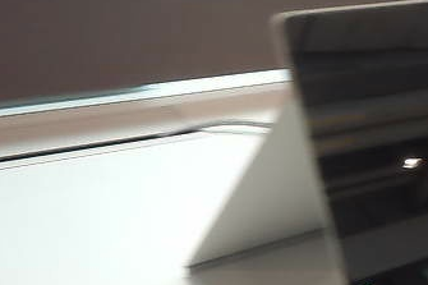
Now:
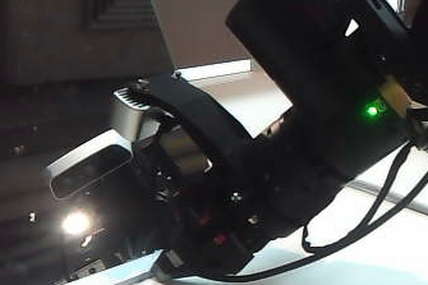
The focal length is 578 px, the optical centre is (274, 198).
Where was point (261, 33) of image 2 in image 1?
moved
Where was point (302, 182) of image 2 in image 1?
moved
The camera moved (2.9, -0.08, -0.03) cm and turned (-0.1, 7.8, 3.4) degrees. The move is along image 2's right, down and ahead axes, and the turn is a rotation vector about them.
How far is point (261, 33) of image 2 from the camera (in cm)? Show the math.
Same point in image 1: it moved, so can't triangulate
Depth ≈ 28.8 cm
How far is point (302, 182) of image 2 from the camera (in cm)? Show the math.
Same point in image 1: it moved, so can't triangulate
Depth ≈ 32.0 cm
